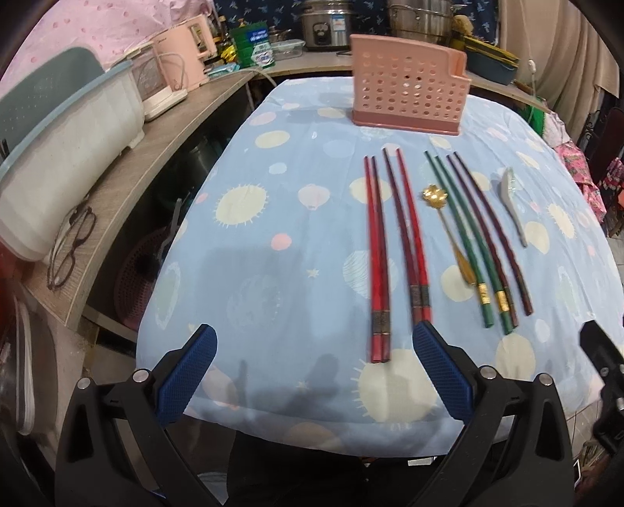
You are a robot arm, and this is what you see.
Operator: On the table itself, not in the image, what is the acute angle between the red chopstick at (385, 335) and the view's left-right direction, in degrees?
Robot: 87
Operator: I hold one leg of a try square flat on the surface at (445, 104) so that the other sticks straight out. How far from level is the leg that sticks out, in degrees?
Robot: 2
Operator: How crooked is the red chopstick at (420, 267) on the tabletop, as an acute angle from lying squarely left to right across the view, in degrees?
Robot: 84
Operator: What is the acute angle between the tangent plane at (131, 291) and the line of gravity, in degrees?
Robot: 13
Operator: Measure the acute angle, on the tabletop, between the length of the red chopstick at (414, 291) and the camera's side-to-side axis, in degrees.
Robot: 87
